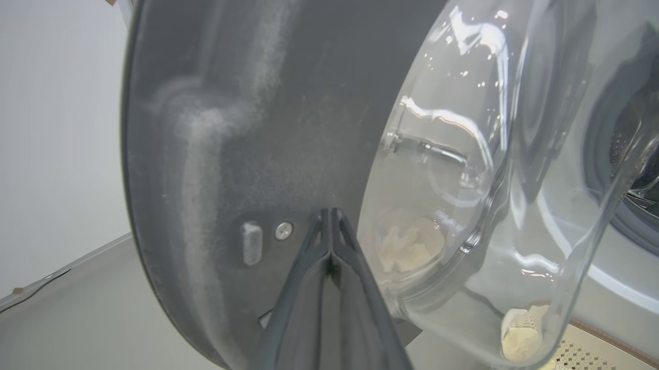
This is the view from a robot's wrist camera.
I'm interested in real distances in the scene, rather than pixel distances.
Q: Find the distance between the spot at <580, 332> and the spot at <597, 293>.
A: 0.082 meters.
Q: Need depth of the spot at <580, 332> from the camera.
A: 0.397 meters.
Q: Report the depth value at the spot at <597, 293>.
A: 0.371 meters.
